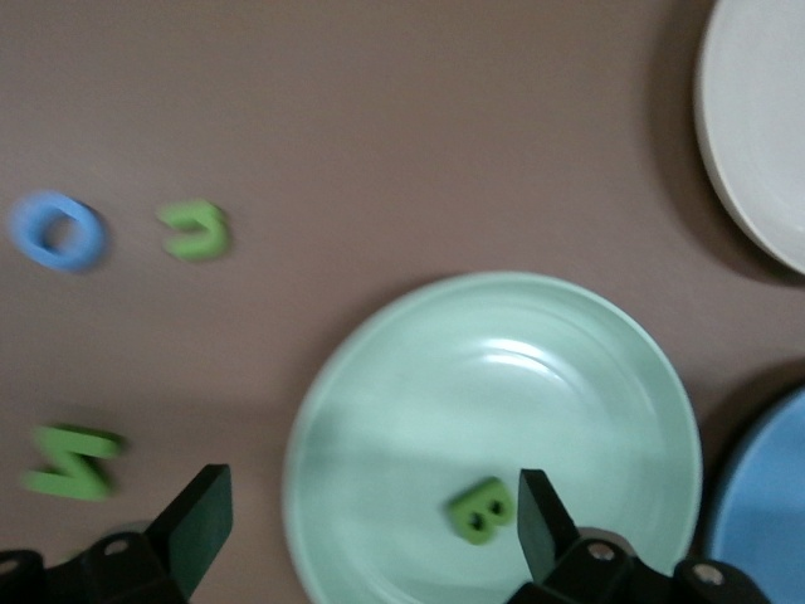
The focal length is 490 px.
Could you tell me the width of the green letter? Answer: ~3.2 cm.
